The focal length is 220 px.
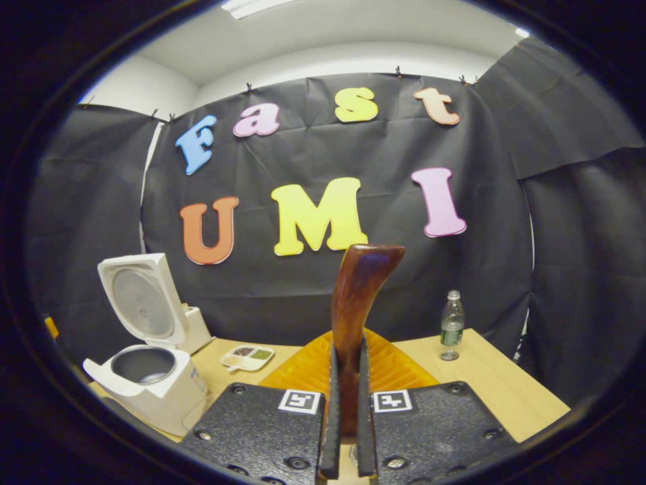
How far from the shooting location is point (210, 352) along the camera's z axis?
602mm

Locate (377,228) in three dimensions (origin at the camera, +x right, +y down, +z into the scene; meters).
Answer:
(0.192, -0.056, 0.751)

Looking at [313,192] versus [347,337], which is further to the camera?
[313,192]

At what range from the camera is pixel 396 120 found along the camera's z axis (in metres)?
0.747

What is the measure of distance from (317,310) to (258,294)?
0.236 meters

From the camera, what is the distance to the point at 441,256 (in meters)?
0.703

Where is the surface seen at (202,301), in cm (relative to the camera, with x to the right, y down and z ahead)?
(-53.3, 28.3, 80.4)

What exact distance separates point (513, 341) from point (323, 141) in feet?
4.541

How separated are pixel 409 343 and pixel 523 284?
625 millimetres

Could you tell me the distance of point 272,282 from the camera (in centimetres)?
78.8

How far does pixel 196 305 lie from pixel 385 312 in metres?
0.804

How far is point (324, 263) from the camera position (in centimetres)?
77.3

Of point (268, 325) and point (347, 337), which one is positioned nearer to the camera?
point (347, 337)

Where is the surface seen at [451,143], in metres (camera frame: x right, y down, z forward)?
(0.521, -0.480, 0.691)

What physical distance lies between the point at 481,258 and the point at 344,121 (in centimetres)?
85.5

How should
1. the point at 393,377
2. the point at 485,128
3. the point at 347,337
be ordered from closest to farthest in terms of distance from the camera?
the point at 393,377
the point at 347,337
the point at 485,128

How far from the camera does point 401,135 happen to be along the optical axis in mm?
740

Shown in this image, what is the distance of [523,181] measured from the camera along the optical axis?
57.3 cm

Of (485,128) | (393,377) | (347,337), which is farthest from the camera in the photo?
(485,128)

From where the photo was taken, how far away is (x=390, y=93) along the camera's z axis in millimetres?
744

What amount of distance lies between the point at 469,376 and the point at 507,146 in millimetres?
1044

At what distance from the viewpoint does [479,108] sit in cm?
64.0

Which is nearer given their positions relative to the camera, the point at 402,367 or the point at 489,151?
the point at 402,367
